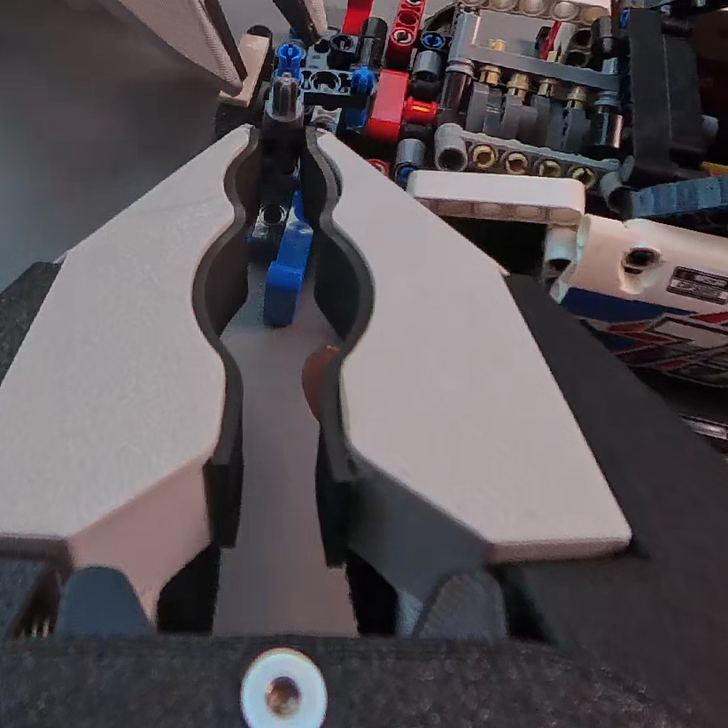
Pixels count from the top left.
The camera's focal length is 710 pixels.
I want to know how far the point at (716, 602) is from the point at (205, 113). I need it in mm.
Best guess: 179 millimeters.
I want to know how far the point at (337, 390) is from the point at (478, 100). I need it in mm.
Best guess: 123 millimeters.
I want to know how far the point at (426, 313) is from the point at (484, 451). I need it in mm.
Best guess: 20 millimeters.
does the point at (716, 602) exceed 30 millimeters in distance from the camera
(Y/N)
Y.
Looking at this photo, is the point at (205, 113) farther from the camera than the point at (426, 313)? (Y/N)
Y.
